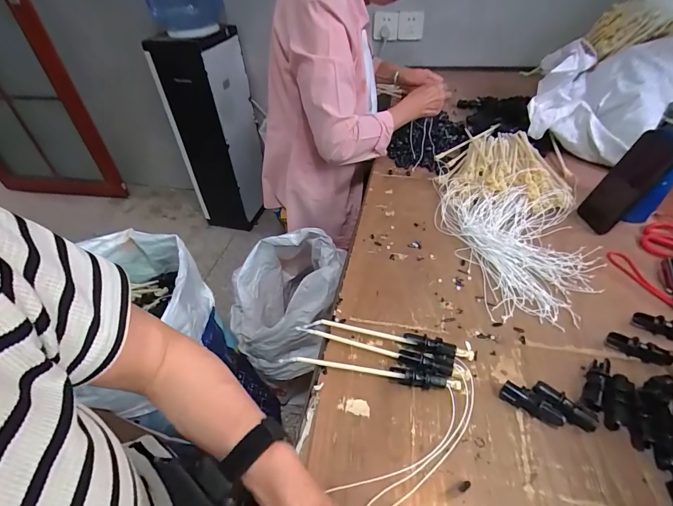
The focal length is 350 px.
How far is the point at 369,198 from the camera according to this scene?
2.385 ft

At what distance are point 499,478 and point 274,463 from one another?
0.247 metres

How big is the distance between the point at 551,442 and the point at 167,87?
1.365 metres

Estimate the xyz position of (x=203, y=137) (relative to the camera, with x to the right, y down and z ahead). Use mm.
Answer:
(-491, -423, 1296)

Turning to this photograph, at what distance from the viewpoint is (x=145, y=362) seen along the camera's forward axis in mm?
298

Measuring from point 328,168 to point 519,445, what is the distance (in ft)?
2.114

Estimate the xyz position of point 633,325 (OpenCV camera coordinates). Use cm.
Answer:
(40.8, 9.9, 48.3)

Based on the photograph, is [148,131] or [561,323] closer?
[561,323]

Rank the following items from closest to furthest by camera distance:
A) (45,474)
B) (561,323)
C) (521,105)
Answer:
(45,474)
(561,323)
(521,105)

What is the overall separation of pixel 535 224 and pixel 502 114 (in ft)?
1.461

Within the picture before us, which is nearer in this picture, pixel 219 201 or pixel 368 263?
pixel 368 263

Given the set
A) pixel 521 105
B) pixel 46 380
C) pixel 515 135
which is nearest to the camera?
pixel 46 380

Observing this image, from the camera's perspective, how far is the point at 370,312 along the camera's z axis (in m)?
0.514

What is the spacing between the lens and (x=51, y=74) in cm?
135.6

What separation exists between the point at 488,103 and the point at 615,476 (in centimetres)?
95.6

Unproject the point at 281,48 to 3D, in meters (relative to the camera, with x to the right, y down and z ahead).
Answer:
(-0.104, -0.385, 0.663)

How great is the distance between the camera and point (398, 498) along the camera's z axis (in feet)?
1.153

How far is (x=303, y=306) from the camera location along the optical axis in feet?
2.518

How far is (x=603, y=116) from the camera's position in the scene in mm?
804

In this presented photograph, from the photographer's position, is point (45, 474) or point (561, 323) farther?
point (561, 323)

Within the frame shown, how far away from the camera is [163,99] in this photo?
1.224 m

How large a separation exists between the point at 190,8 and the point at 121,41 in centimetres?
33.0

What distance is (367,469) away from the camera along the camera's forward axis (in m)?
0.369
